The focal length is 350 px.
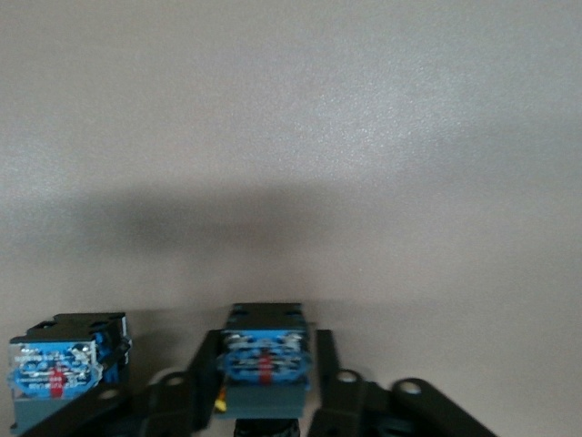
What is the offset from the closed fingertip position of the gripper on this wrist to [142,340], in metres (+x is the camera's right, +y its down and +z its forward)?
(-0.060, -0.003, 0.001)

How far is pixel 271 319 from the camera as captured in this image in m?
0.146

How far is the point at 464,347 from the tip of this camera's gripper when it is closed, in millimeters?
92

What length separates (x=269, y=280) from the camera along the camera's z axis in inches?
6.33

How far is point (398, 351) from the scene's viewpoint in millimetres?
166

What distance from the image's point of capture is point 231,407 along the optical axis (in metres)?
0.133

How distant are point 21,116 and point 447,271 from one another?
0.199 metres

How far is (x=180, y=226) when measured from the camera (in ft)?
0.514

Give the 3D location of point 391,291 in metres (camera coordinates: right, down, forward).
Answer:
(0.045, 0.033, 0.162)

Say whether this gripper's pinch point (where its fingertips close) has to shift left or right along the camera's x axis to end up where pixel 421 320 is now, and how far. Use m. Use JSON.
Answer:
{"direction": "right", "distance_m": 0.071}

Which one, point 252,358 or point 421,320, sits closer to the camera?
point 252,358

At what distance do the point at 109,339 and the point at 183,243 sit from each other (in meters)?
0.051

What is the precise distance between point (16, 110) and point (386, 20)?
0.160 meters

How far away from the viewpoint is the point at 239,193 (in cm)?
15.5

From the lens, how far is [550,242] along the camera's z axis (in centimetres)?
15.9

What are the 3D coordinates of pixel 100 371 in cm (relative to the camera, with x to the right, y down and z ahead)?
(-7.7, 6.1, 13.9)

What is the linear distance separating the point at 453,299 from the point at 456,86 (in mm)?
95

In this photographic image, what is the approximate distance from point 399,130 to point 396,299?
2.98 inches

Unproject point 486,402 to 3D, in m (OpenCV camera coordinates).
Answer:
(0.095, 0.089, 0.171)

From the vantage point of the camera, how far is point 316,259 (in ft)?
0.523

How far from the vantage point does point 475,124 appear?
0.495 feet

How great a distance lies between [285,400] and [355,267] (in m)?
0.063

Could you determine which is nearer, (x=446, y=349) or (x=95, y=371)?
(x=95, y=371)

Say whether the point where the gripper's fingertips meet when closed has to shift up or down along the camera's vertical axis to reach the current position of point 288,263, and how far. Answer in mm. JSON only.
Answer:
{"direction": "up", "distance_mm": 40}
